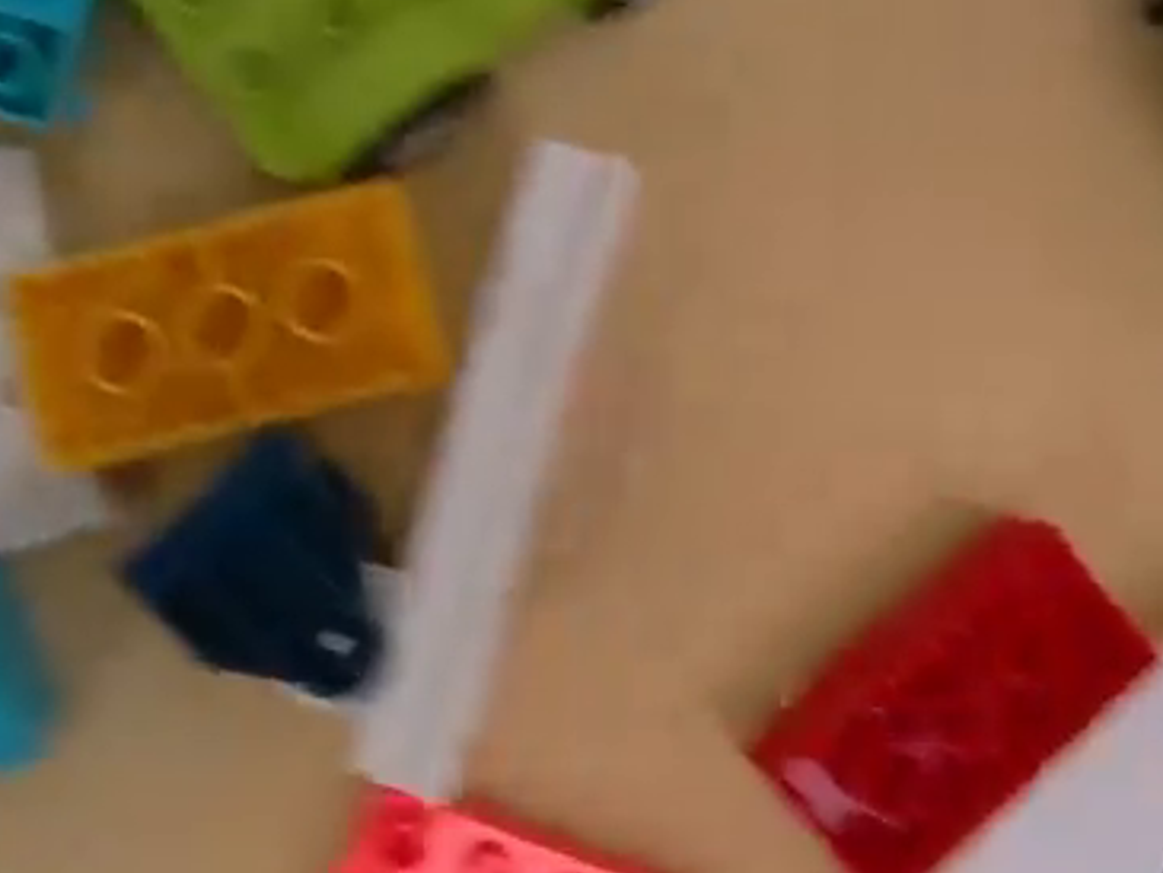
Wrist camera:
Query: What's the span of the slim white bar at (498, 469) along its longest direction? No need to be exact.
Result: 96 mm
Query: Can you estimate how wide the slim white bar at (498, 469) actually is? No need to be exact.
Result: 16 mm
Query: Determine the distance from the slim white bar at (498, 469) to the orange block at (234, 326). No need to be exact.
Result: 50 mm
